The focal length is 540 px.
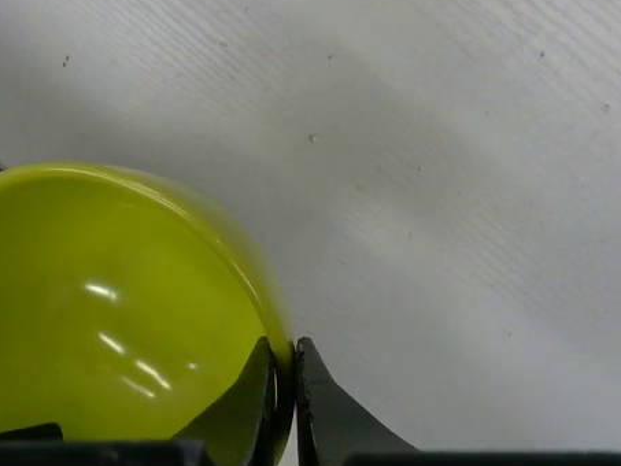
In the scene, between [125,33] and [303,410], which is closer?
[303,410]

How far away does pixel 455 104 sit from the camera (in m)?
0.24

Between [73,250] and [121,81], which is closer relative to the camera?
[73,250]

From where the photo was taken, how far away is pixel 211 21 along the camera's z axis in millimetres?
243

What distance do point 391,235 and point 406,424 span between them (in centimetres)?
11.2

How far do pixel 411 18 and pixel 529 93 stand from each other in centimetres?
5.8

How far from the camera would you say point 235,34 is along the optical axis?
0.24m

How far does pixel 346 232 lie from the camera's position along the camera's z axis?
0.26m

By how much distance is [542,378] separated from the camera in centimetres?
27.1

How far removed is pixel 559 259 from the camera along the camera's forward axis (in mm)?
250

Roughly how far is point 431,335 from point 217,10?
0.18 m

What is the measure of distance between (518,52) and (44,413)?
22.5 centimetres

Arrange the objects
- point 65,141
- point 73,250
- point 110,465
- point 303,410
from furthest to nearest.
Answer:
1. point 65,141
2. point 73,250
3. point 303,410
4. point 110,465

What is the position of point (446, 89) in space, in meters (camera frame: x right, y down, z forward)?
(0.057, -0.060, 0.235)

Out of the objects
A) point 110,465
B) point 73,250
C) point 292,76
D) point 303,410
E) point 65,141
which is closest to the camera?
point 110,465

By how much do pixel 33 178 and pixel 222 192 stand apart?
0.13 metres

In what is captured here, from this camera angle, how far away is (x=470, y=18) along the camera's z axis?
0.22 meters

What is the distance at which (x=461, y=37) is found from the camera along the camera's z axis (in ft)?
0.74

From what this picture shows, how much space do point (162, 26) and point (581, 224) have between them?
208mm

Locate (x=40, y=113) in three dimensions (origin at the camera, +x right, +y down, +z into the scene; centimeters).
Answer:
(-13.7, -6.1, 27.3)

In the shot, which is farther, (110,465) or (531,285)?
(531,285)

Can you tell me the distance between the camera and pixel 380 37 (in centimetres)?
23.3

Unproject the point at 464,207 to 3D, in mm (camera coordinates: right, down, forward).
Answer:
(70, -11, 250)
